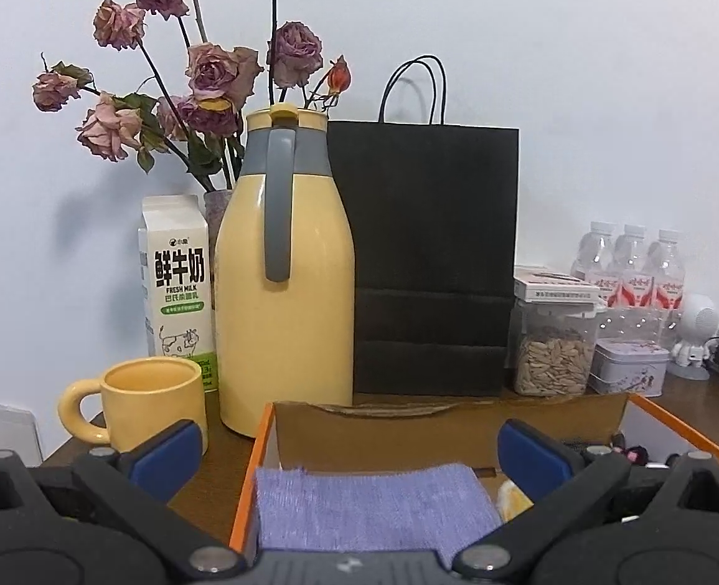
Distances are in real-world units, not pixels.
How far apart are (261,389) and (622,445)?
336 millimetres

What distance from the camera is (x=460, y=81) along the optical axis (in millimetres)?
602

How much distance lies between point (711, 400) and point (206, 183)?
74.0cm

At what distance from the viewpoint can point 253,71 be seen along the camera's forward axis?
43.5 centimetres

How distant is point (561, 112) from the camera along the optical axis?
0.60 m

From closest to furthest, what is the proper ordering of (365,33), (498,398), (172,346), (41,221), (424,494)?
1. (424,494)
2. (172,346)
3. (498,398)
4. (365,33)
5. (41,221)

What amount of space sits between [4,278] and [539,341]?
88.7 cm

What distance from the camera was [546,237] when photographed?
2.098 ft

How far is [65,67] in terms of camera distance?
0.45 m

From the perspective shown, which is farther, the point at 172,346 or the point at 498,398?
the point at 498,398

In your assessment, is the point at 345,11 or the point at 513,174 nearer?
the point at 513,174

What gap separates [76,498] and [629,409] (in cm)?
42.9

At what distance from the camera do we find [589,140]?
1.999ft

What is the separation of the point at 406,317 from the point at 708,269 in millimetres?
556

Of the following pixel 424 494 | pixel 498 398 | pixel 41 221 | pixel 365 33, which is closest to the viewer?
pixel 424 494

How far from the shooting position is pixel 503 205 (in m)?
0.52

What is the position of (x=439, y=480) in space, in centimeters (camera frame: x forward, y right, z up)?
(26.9, 5.0, -11.6)

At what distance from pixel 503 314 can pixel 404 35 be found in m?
0.41

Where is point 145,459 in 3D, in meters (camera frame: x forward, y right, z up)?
(0.102, -0.053, -0.041)

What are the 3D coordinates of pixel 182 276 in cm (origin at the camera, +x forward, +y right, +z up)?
(49.4, -19.7, 1.9)

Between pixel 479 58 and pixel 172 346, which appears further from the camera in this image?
pixel 479 58

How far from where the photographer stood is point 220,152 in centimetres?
51.6

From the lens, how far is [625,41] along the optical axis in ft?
1.88
